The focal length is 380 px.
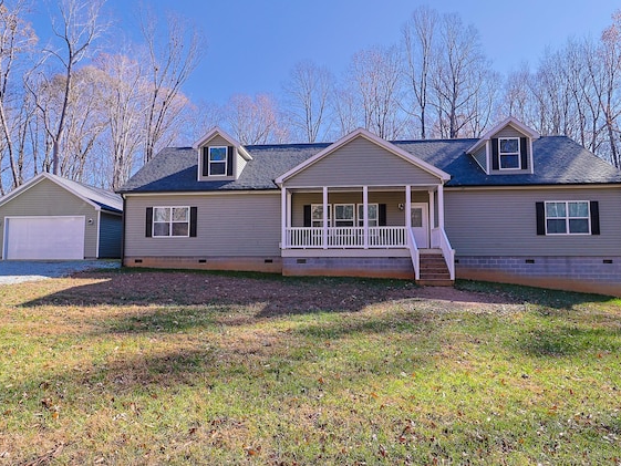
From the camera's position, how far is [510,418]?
3736mm

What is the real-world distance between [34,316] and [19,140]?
3093cm

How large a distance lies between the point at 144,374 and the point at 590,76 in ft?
103

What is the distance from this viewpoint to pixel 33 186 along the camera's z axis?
17631 millimetres

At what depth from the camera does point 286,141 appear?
3015cm

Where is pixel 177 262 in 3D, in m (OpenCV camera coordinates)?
(-5.21, 1.17, 15.04)

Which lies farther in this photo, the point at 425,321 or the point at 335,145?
the point at 335,145

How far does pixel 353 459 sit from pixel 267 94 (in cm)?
3064

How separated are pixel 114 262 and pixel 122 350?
12.5m

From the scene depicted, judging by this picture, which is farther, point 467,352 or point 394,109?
point 394,109

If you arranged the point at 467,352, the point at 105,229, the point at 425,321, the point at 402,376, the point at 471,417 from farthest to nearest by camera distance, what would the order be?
1. the point at 105,229
2. the point at 425,321
3. the point at 467,352
4. the point at 402,376
5. the point at 471,417

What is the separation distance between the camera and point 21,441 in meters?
3.06

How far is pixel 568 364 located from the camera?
5.45m

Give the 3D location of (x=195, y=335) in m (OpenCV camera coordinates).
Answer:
(-1.83, 1.63, 6.08)

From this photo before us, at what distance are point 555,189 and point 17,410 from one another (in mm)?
15607

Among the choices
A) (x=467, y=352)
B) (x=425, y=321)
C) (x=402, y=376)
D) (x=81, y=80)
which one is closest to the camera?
(x=402, y=376)

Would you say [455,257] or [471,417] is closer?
[471,417]

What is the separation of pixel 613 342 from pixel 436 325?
3.01 metres

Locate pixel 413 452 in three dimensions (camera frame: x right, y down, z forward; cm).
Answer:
(83, 176, 309)

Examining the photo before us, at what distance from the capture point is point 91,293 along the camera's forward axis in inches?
364

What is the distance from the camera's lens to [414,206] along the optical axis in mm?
15010

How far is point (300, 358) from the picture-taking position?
523cm

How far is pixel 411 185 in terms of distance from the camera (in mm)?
13312
